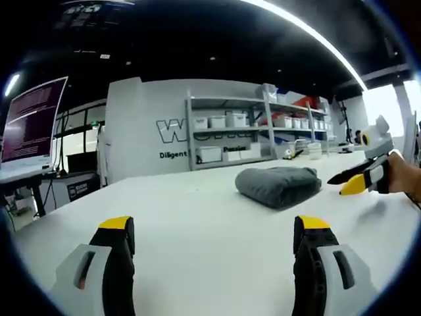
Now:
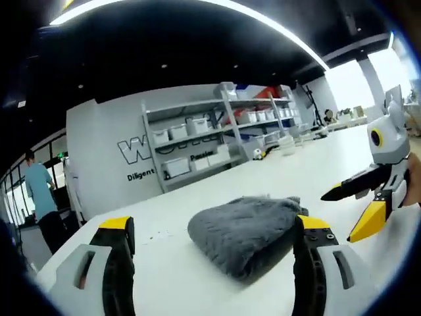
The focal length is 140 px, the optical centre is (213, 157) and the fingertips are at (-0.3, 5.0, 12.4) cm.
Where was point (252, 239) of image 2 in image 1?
[283, 180]
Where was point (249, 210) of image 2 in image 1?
[281, 170]
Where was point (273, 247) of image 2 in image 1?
[297, 190]
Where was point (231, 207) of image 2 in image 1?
[269, 169]
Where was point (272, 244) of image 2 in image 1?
[296, 187]
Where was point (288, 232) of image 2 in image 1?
[308, 185]
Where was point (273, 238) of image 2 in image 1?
[298, 183]
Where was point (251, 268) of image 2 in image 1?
[282, 199]
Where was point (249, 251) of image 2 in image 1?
[280, 186]
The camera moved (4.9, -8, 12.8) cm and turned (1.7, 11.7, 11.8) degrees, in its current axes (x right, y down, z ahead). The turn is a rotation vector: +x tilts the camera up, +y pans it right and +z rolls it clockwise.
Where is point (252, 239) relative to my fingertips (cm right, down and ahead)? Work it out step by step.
Match in image 1: (283, 180)
Lens distortion: too large to triangulate
Depth by eye ≈ 14.6 cm
Right of the camera ≈ 4.9 cm
Down from the camera ≈ 10.2 cm
Offset = (right, down, depth) - fingertips = (4.9, 10.2, 14.6) - (-0.3, 5.0, 12.4) = (5.2, 5.2, 2.2) cm
Between the fingers? no
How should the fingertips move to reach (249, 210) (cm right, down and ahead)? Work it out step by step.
Match in image 1: (281, 170)
Lens distortion: too large to triangulate
Depth by eye ≈ 23.1 cm
Right of the camera ≈ 6.5 cm
Down from the camera ≈ 9.6 cm
Offset = (right, down, depth) - fingertips = (6.5, 9.6, 23.1) - (-0.3, 5.0, 12.4) = (6.8, 4.6, 10.7) cm
Between the fingers? no
